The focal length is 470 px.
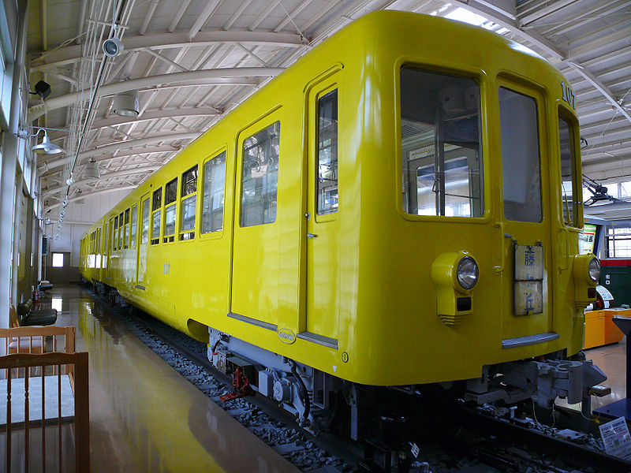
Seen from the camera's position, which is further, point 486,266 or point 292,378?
point 292,378

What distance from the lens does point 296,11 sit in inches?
386

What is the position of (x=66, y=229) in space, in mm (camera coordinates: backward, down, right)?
(-33656, -538, -17882)

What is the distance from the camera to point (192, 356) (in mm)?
6992

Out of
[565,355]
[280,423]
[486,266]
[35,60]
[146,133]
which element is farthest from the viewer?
[146,133]

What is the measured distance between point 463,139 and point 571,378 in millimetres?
1683

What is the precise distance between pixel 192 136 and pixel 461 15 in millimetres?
11488

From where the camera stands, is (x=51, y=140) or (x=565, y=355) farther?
(x=51, y=140)

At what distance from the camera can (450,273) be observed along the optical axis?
2650mm

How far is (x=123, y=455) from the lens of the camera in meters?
3.54

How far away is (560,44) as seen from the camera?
10.5 meters

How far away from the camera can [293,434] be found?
3.93 metres

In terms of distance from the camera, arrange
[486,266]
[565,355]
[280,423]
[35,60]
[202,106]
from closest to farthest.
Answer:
1. [486,266]
2. [565,355]
3. [280,423]
4. [35,60]
5. [202,106]

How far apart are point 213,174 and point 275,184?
1600 mm

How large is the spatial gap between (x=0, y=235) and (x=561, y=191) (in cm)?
686

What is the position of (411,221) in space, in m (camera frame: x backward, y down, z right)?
(-2.75, -0.09, 0.56)

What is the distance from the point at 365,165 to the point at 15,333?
342 centimetres

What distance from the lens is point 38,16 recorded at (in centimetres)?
841

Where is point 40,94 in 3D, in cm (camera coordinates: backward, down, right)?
(-977, -297, -574)

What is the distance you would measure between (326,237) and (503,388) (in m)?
1.61

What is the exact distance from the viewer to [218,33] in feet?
33.6

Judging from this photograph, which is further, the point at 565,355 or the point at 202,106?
the point at 202,106

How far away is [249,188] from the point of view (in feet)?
13.6
